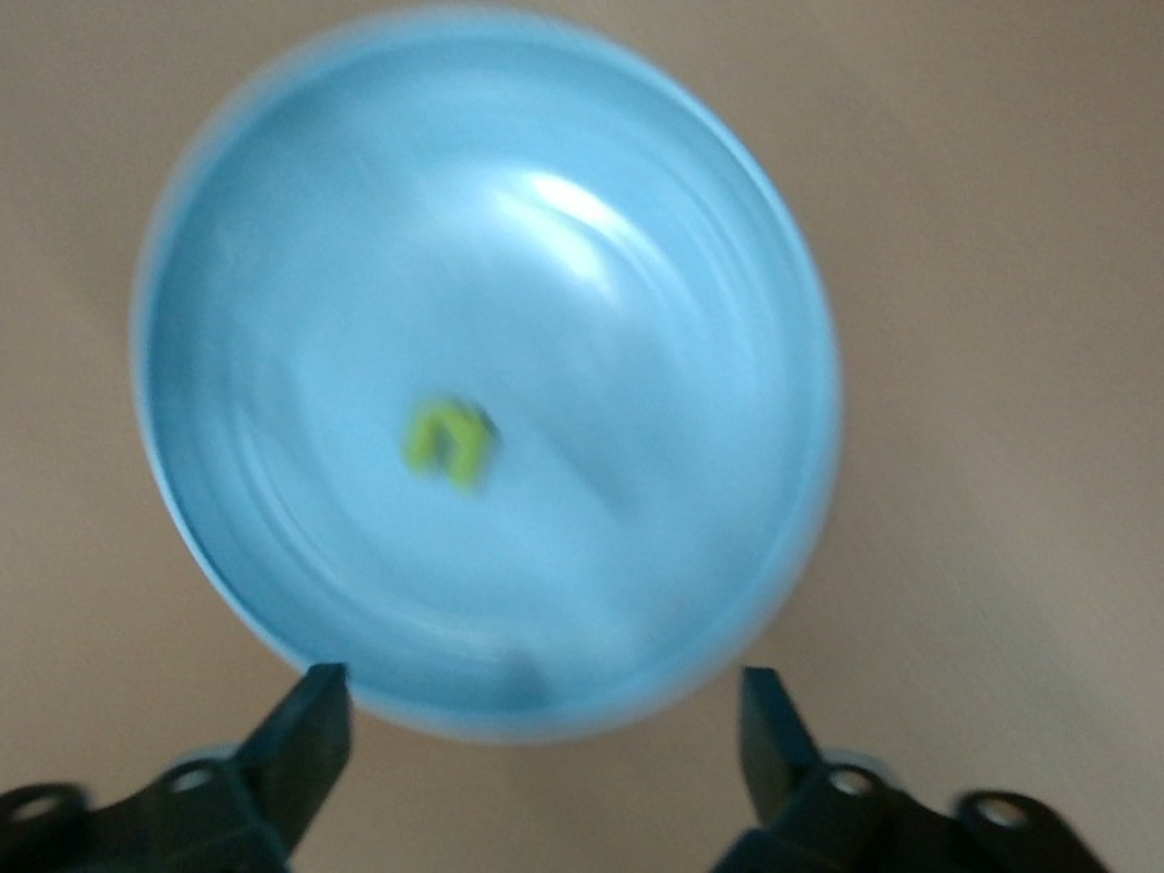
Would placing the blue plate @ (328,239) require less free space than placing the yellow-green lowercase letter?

no

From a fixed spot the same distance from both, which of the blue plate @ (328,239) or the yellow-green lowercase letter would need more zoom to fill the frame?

the yellow-green lowercase letter

